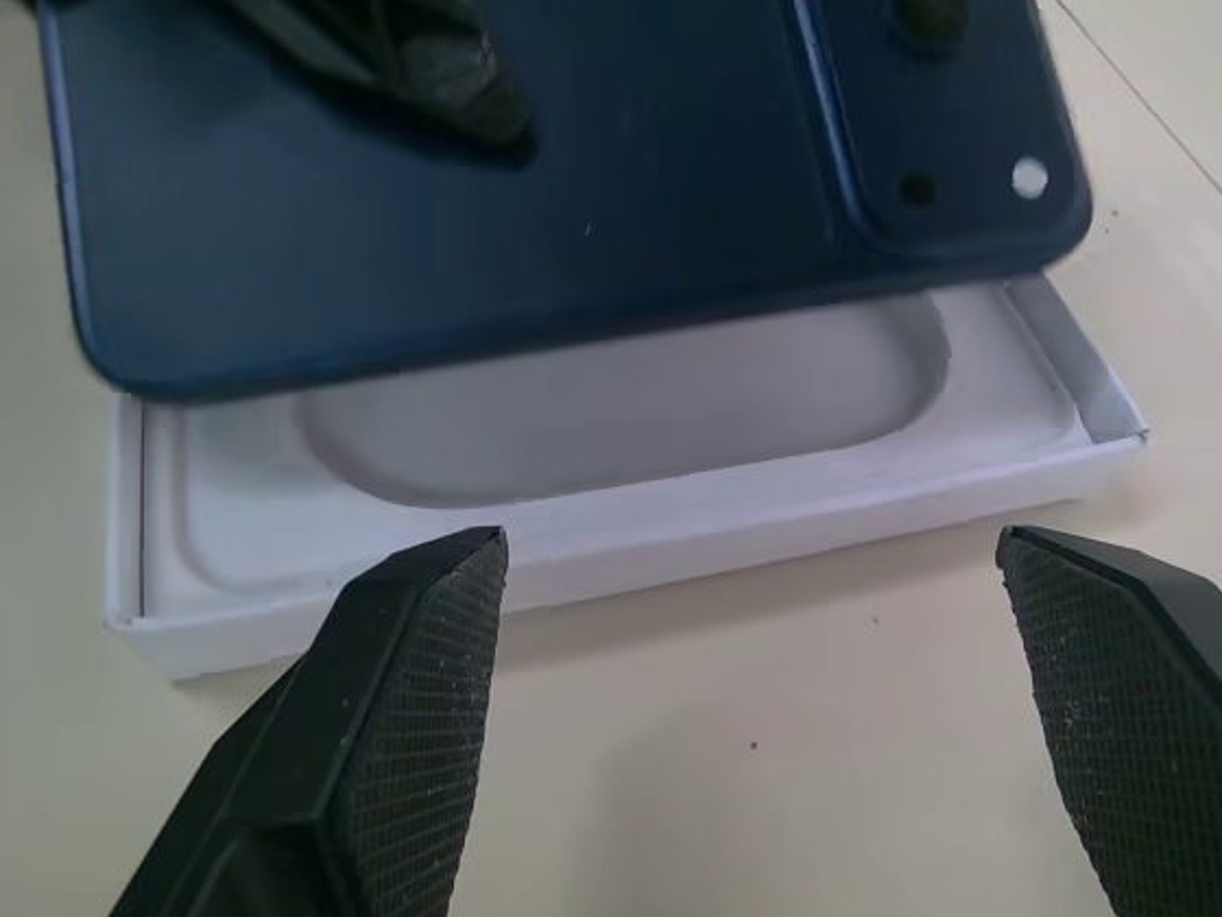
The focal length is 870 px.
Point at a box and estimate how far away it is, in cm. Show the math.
Location: (644, 487)
Edges: (108, 543), (1136, 409)
Apparent size = sqrt((1136 - 108)^2 + (543 - 409)^2) = 1037 px
Real size: about 20.1 cm
Distance from the camera = focal length * real size / apparent size = 870 * 20.1 / 1037 = 16.9 cm
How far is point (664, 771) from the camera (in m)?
0.146
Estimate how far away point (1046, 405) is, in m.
0.196
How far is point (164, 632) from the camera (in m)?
0.135
